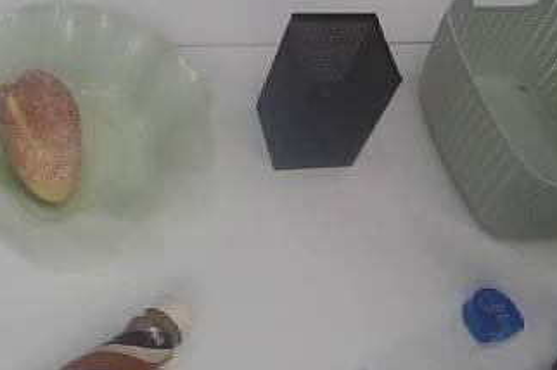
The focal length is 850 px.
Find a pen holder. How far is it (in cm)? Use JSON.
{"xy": [324, 97], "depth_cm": 63.4}
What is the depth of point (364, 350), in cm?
62.9
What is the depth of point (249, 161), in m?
0.707
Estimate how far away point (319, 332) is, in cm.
63.0
